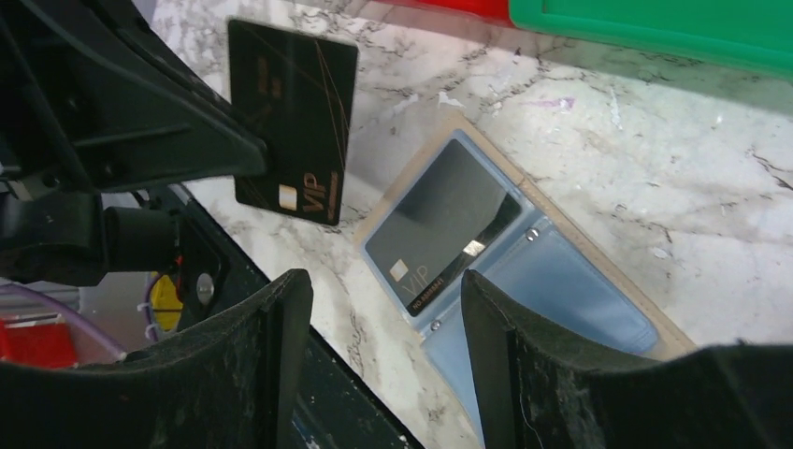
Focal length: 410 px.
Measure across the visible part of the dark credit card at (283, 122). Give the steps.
True size ≈ 8.0 cm
Opposite edges: (273, 210), (294, 32)
Size in the image = √((294 − 273)² + (210 − 32)²) = 179 px
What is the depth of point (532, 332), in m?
0.086
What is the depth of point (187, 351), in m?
0.075
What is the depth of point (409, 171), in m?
0.236
